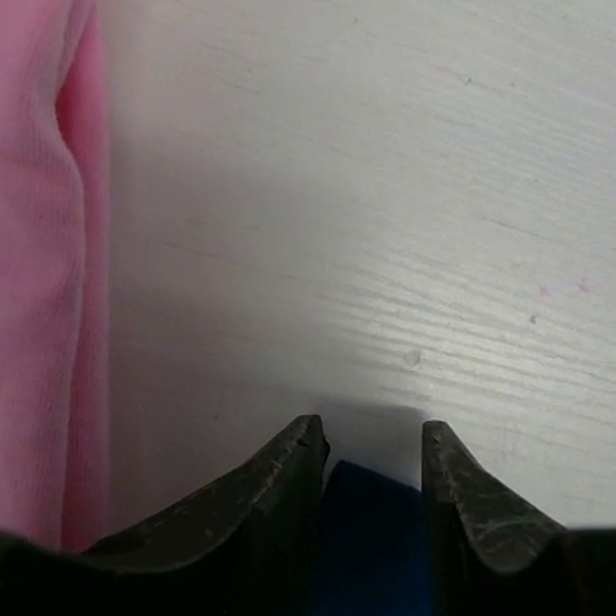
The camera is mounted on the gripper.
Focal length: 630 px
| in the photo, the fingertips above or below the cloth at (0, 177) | Below. |
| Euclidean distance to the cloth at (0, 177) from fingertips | 3.5 inches. |
